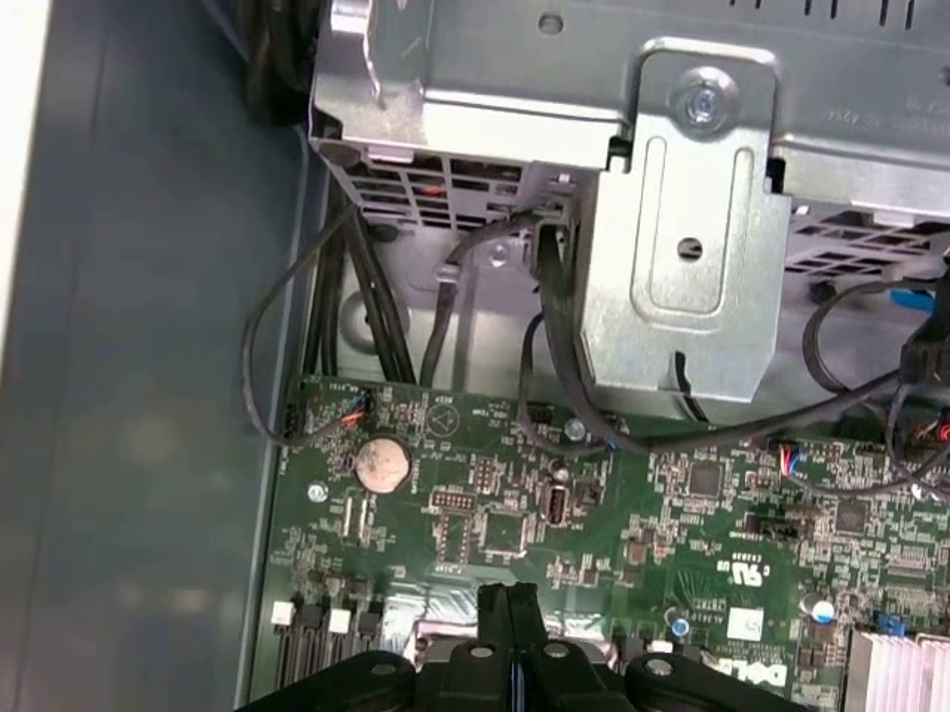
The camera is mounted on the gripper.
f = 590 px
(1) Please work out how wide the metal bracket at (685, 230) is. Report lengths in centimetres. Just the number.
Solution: 4.9
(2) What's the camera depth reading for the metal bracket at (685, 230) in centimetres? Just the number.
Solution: 14.3
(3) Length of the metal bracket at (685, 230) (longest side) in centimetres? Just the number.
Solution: 8.5
